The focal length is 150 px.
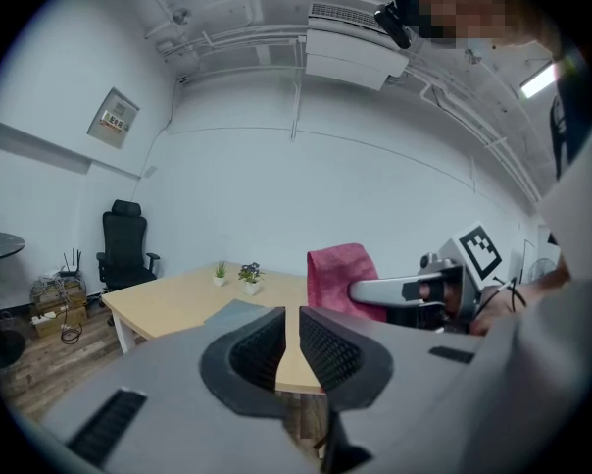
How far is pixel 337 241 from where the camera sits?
50.96 inches

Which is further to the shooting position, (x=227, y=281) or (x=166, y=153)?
(x=166, y=153)

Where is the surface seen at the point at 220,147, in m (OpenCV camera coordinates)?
(-0.846, -0.995, 1.374)

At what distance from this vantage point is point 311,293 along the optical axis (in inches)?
6.74

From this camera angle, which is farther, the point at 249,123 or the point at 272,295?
the point at 249,123

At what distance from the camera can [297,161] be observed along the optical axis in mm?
1329

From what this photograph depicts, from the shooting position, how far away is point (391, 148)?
1289mm

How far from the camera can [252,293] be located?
0.692 metres

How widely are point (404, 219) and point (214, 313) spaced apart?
1648mm

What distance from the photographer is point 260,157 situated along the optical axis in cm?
134.8

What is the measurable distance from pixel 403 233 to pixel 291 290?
1.204 meters

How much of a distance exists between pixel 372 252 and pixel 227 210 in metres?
1.438

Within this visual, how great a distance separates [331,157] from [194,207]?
1515mm

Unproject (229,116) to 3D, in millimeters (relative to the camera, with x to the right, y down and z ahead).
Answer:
(-792, -1455, 1372)

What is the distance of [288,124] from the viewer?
4.397ft

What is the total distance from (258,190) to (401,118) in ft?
6.351

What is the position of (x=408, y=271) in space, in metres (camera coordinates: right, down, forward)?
(1.112, 0.349, 1.261)

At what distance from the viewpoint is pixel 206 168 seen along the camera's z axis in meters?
1.376

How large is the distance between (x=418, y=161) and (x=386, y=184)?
1.891ft

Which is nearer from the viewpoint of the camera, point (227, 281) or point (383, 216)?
point (227, 281)

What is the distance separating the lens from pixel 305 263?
4.283ft
